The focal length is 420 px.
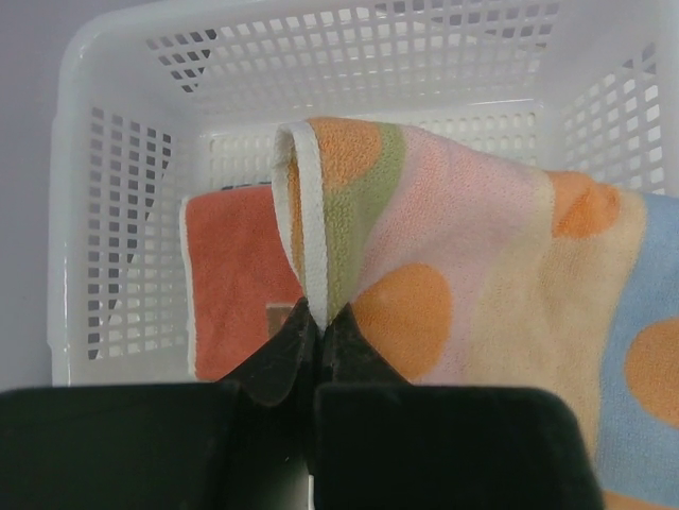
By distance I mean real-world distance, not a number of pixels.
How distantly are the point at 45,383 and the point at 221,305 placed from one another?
8.10 inches

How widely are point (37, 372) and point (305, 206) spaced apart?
1.168 feet

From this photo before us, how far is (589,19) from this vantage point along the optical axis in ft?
0.718

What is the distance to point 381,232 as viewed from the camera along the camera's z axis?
13.7cm

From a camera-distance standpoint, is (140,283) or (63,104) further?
(140,283)

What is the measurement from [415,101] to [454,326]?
199 mm

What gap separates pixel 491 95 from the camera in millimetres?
290

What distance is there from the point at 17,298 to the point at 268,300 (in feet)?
0.641

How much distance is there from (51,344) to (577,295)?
0.288 meters

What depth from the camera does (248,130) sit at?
33.7cm

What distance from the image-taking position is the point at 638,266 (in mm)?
177

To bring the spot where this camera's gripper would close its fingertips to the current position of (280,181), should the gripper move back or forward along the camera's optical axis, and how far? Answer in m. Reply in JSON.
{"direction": "back", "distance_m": 0.021}

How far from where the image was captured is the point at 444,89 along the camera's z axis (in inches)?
11.34

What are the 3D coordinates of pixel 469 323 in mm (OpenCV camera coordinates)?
(50, 25, 163)

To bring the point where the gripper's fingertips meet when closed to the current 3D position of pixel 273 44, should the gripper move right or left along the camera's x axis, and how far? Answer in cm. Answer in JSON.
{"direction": "left", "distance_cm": 3.8}

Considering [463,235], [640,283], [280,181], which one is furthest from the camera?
[640,283]

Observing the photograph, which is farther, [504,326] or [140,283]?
[140,283]

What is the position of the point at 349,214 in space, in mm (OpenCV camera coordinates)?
(2, -14, 124)

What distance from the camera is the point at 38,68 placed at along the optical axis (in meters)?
0.264

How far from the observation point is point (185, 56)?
27.2 centimetres

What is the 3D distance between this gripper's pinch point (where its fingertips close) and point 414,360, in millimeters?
40

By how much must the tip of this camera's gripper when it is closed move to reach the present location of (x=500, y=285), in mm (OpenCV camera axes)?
(69, -7, 16)

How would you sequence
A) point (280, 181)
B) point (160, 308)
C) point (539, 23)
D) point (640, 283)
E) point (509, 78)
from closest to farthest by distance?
point (280, 181) < point (640, 283) < point (539, 23) < point (509, 78) < point (160, 308)

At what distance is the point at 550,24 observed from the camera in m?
0.230

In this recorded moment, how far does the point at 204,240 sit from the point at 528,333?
20.9 cm

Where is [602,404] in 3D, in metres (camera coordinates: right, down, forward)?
(0.114, 0.063, 0.180)

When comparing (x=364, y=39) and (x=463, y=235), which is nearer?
(x=463, y=235)
